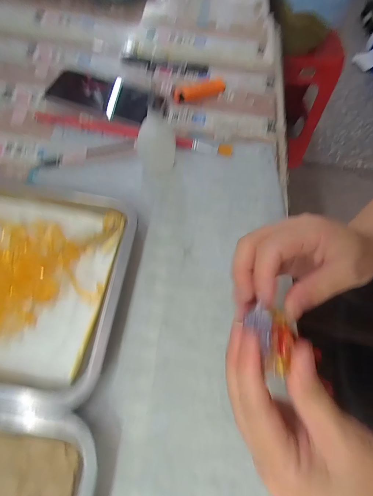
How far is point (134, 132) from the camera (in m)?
0.35
